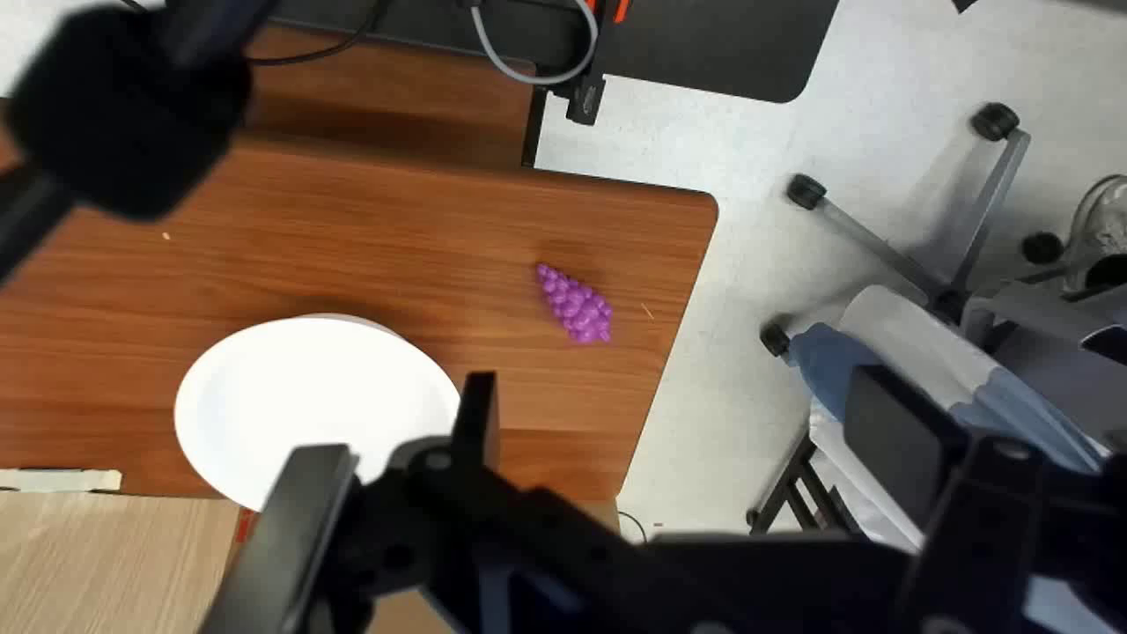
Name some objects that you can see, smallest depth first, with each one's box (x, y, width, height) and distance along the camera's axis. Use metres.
1. purple grape bunch: [536, 263, 76, 80]; 0.503 m
2. white plate: [174, 315, 285, 196]; 0.526 m
3. blue and white cloth: [788, 286, 328, 348]; 1.169 m

